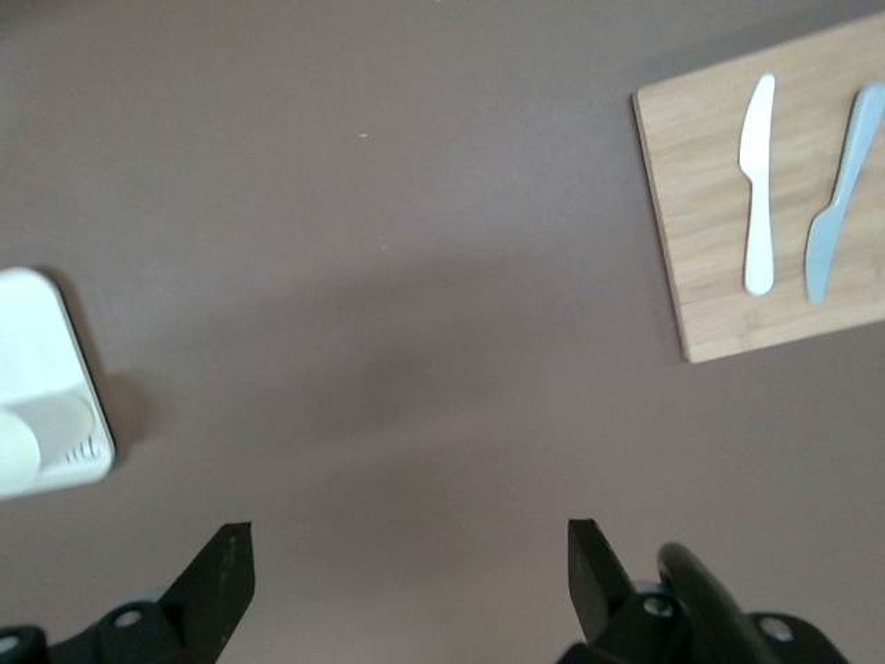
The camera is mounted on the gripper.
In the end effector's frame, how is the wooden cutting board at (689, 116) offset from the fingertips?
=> right: 21.2 centimetres, up: 20.4 centimetres and forward: 29.2 centimetres
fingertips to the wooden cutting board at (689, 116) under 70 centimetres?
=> yes
